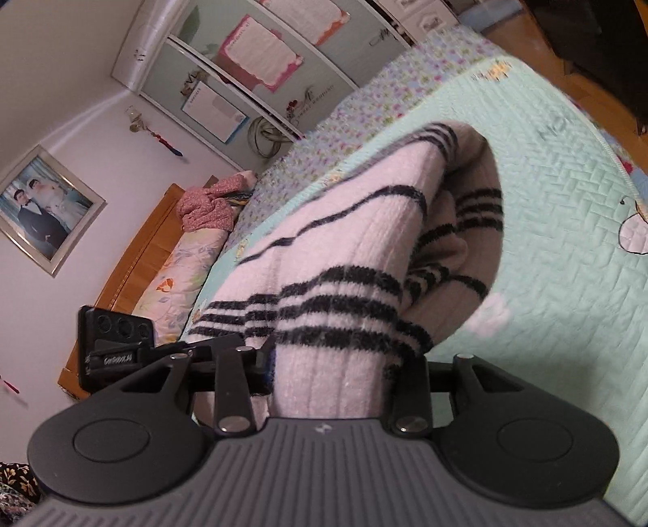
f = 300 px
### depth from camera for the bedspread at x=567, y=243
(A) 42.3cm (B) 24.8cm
(B) 24.8cm

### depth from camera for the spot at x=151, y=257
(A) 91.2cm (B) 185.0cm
(B) 185.0cm

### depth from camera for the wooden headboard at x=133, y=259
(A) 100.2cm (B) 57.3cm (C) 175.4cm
(C) 175.4cm

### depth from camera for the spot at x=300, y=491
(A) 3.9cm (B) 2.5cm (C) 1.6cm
(A) 3.9cm

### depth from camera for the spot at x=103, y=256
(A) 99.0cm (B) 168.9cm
(B) 168.9cm

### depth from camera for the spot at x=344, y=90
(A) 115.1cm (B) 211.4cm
(B) 211.4cm

